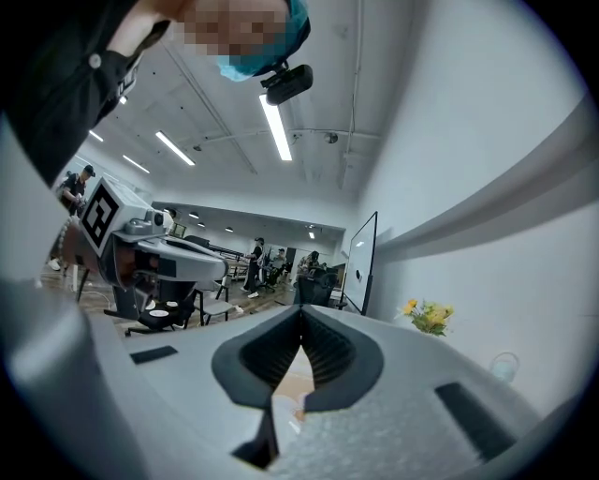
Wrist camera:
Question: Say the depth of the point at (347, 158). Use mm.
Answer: ~2273 millimeters

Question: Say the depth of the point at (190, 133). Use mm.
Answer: ~2679 millimeters

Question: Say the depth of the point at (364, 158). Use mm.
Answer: ~2094 millimeters

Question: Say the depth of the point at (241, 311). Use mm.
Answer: ~2356 millimeters

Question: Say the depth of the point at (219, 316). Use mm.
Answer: ~1998 millimeters

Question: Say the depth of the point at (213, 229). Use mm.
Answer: ~5499 millimeters

